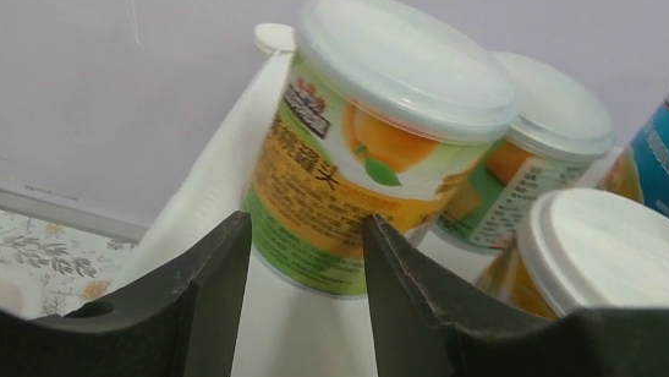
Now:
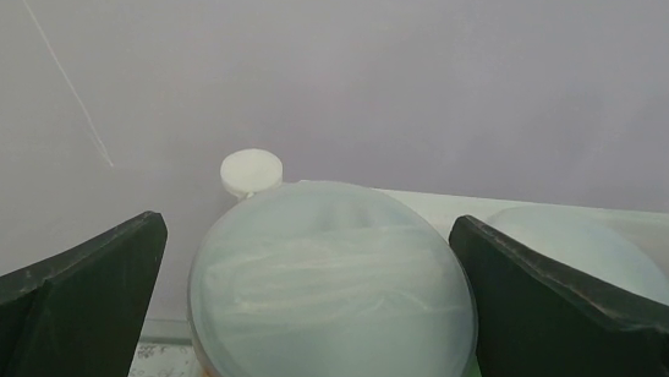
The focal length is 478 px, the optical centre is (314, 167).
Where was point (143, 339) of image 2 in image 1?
[114, 234]
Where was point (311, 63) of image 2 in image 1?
out of view
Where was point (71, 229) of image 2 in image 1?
[78, 104]
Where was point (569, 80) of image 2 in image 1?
[550, 42]
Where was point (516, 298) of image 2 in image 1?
on the gripper
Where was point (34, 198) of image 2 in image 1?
[54, 64]
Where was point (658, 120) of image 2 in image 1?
[614, 97]
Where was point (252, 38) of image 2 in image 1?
out of view
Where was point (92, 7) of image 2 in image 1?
out of view
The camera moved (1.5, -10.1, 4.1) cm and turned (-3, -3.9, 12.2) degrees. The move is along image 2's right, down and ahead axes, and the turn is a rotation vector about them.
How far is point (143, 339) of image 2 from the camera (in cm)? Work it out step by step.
Same point in image 1: (114, 234)
Lens distortion: small
With the camera's turn undone = (114, 234) rotated by (3, 3.9, -12.2) degrees = (168, 243)
Shift in y = 243 - 339 = -96 px
Pixels from centre = 243 - 167 = 76 px
Depth = (focal length * move down - pixels from centre * move ahead) / shift = (478 * (-10.1) - 76 * 4.1) / (-96) = (-4827.8 - 311.6) / (-96) = -5139.4 / (-96) = 53.5 cm
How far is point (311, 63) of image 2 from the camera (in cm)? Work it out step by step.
Same point in image 1: out of view, so can't triangulate
Depth ~ 32.2 cm
